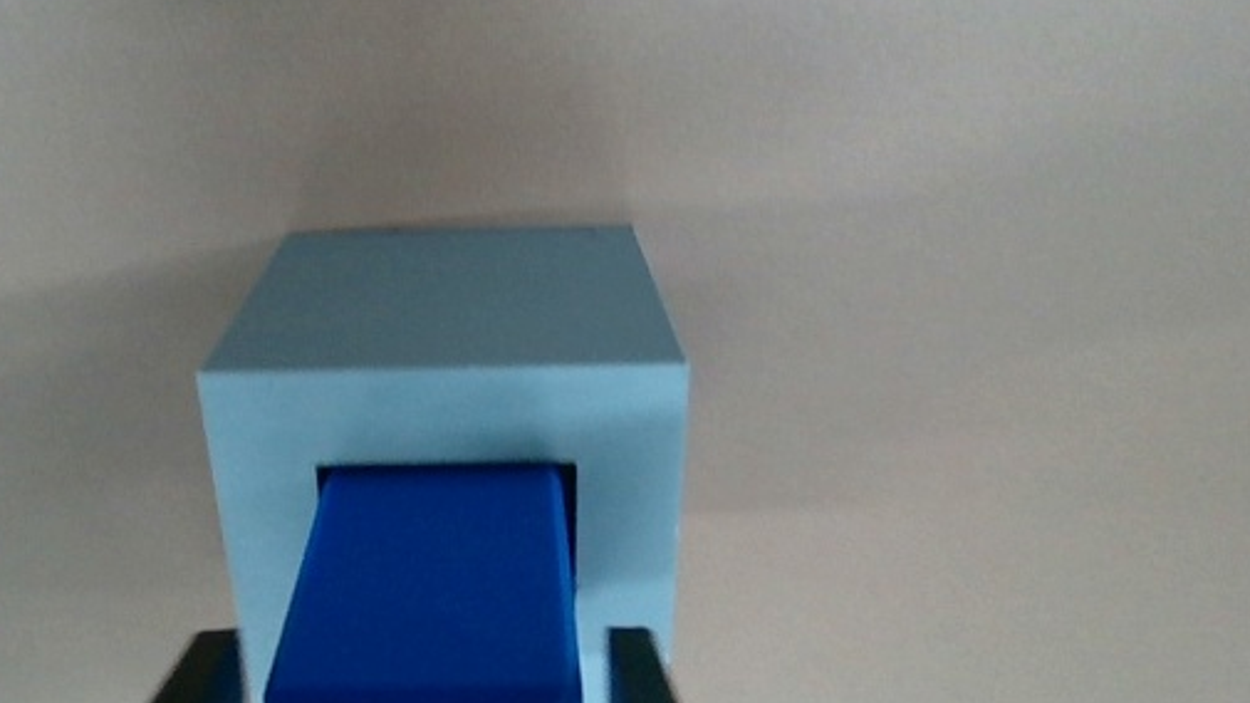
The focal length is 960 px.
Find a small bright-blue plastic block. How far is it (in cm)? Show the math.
Pixel: (422, 694)
Opposite edges: (265, 691), (580, 686)
Span in the image = √((580 − 265)² + (691 − 686)²) = 315 px
Real span ≈ 4.3 cm
Depth = focal length × real span ÷ span in the image = 960 × 4.3 ÷ 315 = 13.1 cm
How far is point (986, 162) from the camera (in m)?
0.234
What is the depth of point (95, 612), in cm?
29.5
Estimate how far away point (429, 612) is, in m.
0.145
